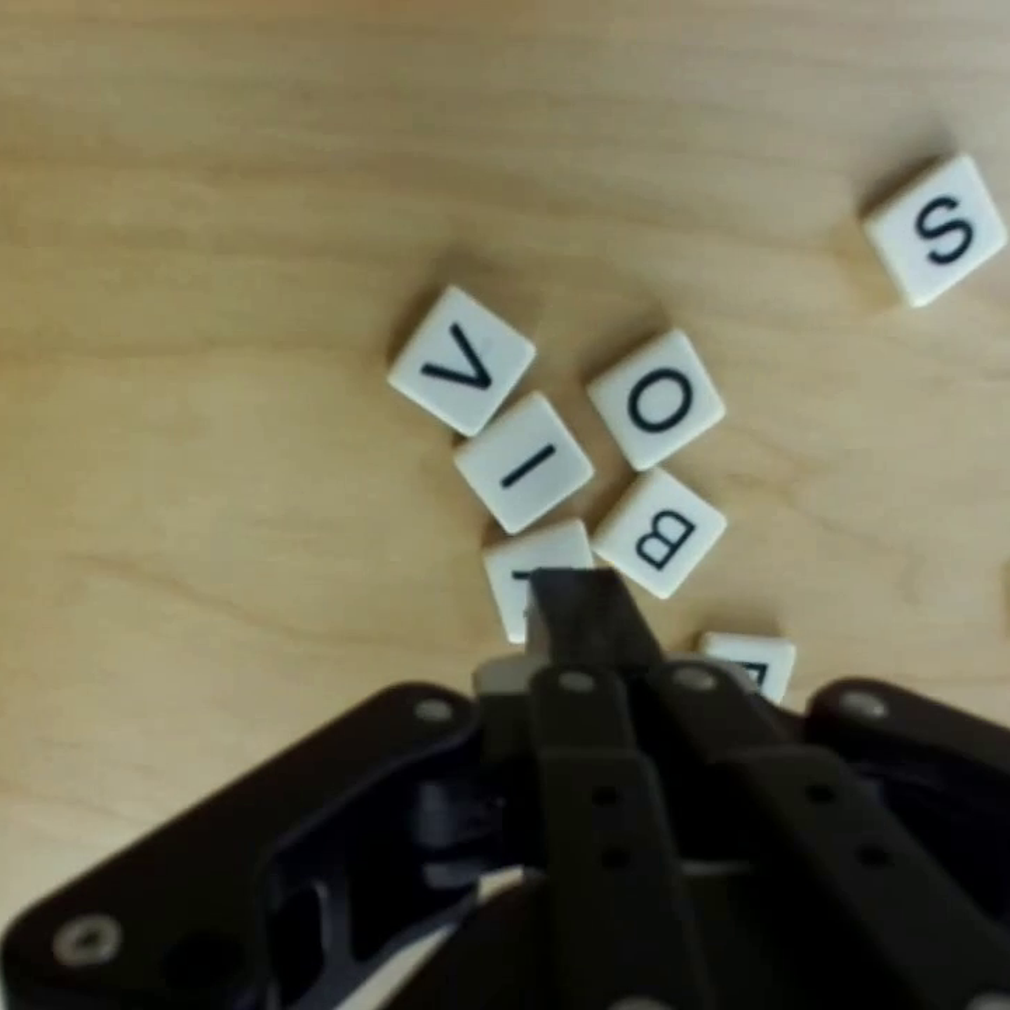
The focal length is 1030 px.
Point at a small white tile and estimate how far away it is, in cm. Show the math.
Pixel: (934, 229)
Edges: (884, 263), (991, 199)
Size in the image = sqrt((991 - 884)^2 + (263 - 199)^2) = 125 px
Real size ≈ 2.0 cm
Depth = focal length * real size / size in the image = 1030 * 2.0 / 125 = 16.5 cm
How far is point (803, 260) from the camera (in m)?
0.174
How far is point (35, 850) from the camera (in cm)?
19.1
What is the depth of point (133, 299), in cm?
16.0
